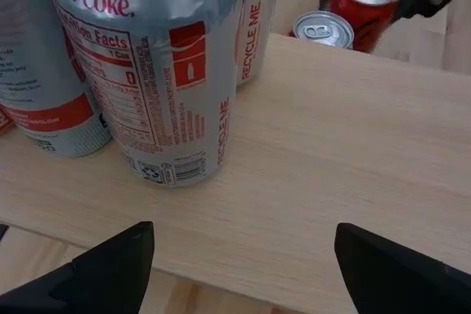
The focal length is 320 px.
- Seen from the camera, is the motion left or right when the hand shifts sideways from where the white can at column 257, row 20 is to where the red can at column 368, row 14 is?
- Right
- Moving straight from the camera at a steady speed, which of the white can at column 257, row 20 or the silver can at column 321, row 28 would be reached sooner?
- The white can
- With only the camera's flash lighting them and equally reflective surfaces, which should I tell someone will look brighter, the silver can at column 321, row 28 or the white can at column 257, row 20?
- The white can
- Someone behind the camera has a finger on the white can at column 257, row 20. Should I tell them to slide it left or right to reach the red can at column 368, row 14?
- Right
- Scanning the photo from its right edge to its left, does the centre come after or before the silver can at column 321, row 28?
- After
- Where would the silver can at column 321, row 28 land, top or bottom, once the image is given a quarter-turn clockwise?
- Bottom
